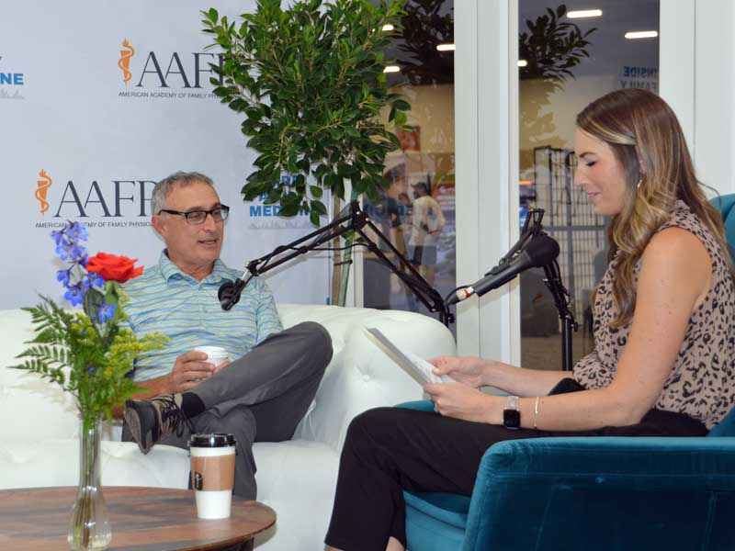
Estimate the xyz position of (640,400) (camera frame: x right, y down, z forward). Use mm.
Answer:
(564, 259, 2090)

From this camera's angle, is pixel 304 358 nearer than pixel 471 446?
No

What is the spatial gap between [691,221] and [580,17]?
2.06 meters

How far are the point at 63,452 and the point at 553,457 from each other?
5.37 feet

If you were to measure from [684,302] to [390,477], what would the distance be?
2.50ft

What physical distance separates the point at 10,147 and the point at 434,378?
255cm

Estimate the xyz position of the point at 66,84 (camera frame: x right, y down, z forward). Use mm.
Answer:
(-1280, -811, 4309)

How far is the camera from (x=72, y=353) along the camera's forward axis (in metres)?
1.78

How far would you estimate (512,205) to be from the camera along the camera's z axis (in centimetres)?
429

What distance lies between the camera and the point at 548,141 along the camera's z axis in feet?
13.6

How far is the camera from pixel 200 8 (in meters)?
4.59

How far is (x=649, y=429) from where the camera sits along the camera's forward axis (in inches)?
83.9

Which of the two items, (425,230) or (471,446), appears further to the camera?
(425,230)

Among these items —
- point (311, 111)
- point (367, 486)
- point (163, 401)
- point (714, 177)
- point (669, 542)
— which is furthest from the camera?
point (311, 111)

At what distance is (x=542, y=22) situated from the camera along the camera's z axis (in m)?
4.14

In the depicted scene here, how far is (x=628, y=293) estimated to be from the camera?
2.21 metres

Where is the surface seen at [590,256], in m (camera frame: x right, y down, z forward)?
(0.88, -0.07, 3.99)

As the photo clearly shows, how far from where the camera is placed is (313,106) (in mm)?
4004

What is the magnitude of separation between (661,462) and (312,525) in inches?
54.9

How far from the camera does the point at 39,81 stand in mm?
4254

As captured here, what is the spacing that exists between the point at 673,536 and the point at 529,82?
8.57 ft

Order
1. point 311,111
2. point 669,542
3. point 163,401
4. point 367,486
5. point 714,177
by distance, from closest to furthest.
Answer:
point 669,542 < point 367,486 < point 163,401 < point 714,177 < point 311,111

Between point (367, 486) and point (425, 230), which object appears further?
point (425, 230)
